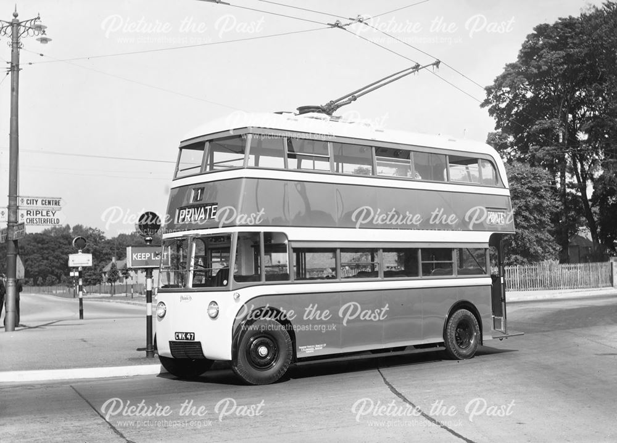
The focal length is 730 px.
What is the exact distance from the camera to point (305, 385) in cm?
1117

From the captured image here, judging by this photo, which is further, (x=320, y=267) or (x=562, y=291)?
(x=562, y=291)

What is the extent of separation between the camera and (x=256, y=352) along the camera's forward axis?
11195 mm

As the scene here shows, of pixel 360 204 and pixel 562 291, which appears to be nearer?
pixel 360 204

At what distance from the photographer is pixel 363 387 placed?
35.4 ft

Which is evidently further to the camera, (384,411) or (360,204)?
(360,204)

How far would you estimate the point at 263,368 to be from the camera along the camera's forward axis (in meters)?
11.3

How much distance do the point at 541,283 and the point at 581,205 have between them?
14.5 meters

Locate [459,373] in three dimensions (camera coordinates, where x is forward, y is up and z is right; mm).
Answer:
(12086, -2533, 2517)

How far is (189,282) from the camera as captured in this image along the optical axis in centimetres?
1161

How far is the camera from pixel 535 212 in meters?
41.5

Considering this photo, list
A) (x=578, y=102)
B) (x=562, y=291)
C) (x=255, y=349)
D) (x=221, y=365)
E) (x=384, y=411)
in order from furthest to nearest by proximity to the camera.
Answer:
(x=578, y=102), (x=562, y=291), (x=221, y=365), (x=255, y=349), (x=384, y=411)

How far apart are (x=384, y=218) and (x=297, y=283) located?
2341 millimetres

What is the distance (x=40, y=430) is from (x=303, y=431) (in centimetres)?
285

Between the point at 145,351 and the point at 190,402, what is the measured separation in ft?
20.5

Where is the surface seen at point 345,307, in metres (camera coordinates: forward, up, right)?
(12.58, -1.49, 0.65)

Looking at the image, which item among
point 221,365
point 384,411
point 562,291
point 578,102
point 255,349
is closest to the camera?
point 384,411

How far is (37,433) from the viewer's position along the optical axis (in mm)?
7691

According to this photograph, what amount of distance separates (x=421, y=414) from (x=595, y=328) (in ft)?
41.3

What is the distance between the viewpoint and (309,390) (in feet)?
34.8

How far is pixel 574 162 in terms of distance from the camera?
49.3 m

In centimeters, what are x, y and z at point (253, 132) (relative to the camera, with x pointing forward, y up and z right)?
(1170, 144, -88)

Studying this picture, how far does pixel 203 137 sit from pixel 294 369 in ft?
15.0
